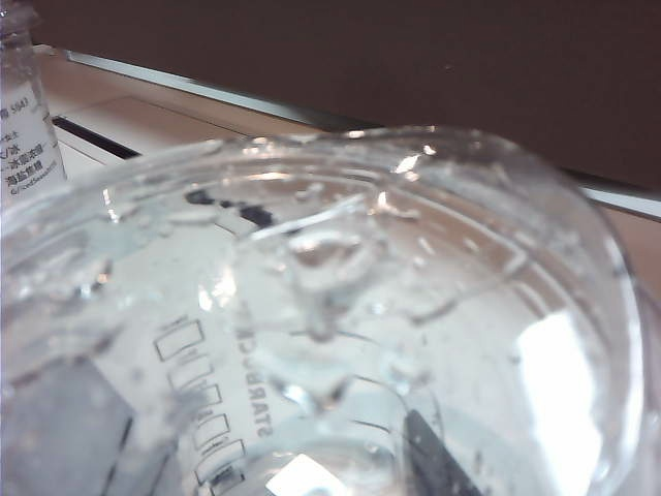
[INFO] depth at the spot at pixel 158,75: 23.1 inches
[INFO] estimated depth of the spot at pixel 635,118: 9.4 inches
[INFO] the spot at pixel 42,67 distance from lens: 28.4 inches
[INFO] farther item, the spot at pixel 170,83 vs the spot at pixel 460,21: the spot at pixel 170,83
